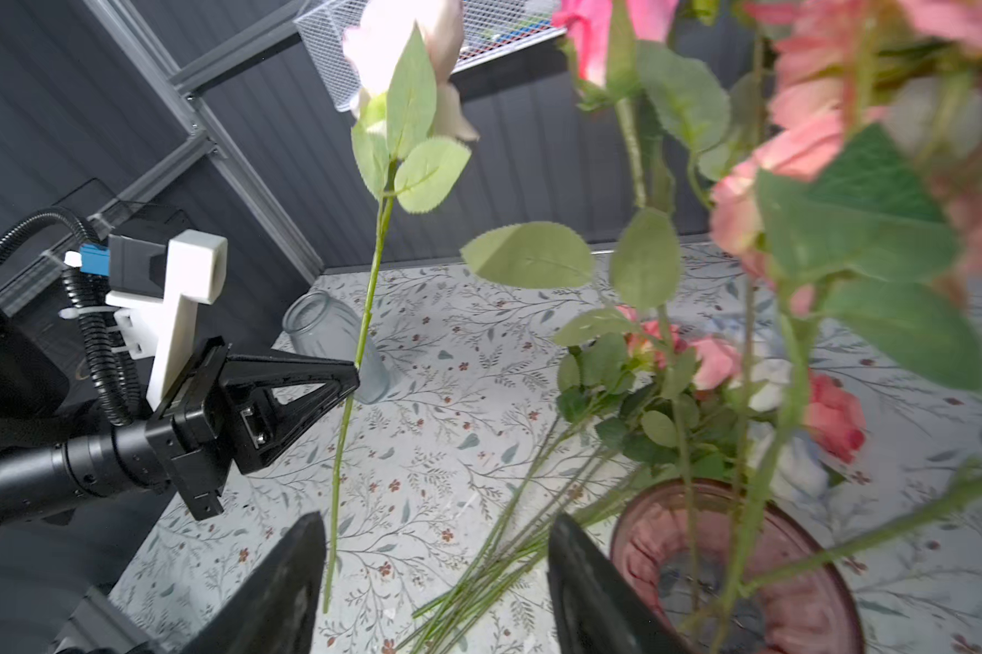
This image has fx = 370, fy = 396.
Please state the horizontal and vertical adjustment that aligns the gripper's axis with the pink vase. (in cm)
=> Right 17.9 cm, down 11.6 cm.
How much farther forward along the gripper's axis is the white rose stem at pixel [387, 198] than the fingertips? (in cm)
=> 16.4 cm.
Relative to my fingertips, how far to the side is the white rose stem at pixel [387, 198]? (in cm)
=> Left 2.6 cm.
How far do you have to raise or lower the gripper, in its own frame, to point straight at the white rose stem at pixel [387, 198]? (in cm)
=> Up 5.0 cm.
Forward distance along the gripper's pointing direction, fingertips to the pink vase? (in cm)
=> 3.7 cm.
